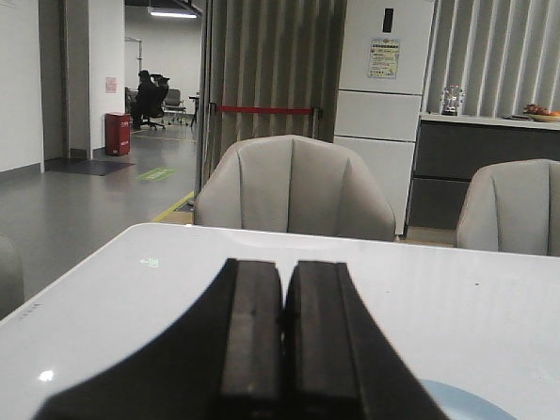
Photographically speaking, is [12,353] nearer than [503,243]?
Yes

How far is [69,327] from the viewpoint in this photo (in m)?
0.534

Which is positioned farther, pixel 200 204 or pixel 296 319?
pixel 200 204

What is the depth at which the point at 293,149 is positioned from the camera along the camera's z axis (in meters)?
1.246

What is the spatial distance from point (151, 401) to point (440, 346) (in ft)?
1.772

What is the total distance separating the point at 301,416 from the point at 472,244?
103.1 centimetres

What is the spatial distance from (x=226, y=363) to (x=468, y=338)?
0.566 meters

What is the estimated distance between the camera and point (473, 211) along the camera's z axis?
3.434 feet

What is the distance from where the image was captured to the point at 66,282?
0.648 m

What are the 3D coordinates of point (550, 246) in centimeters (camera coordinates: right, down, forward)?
(63.6, 8.5, 109.2)

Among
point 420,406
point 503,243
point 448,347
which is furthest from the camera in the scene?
point 503,243

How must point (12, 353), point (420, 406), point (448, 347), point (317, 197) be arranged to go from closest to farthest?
1. point (420, 406)
2. point (12, 353)
3. point (448, 347)
4. point (317, 197)

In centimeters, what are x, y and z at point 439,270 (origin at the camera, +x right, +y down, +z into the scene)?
(27.0, 10.3, 78.9)

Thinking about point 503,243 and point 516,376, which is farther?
point 503,243

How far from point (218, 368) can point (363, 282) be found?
66.7 cm

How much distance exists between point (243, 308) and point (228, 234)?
2.688 ft

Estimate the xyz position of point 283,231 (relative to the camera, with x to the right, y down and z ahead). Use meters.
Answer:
(0.010, 0.056, 1.234)

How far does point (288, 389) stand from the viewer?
7.7cm

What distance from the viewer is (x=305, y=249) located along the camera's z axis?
0.851 metres

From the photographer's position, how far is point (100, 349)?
49.5 cm

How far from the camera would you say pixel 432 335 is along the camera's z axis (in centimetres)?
57.2

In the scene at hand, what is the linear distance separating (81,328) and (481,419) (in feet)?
1.390

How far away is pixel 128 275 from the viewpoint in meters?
0.684
